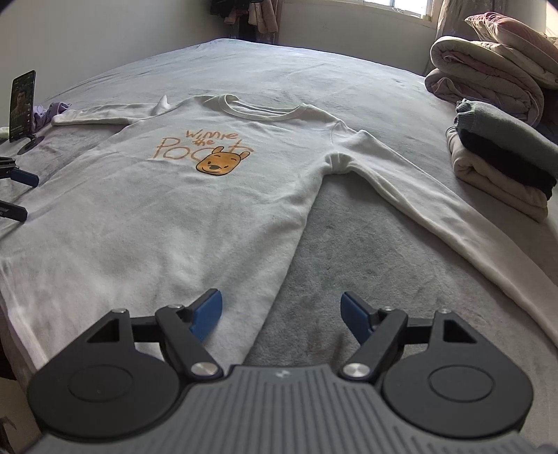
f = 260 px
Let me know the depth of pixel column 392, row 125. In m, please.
Roughly 0.415 meters
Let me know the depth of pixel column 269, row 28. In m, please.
Roughly 1.972 meters
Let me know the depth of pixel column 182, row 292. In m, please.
Roughly 0.164 meters
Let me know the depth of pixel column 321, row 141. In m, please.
Roughly 0.323 meters
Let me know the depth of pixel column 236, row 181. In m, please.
Roughly 0.253 meters
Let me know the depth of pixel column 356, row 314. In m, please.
Roughly 0.107 meters
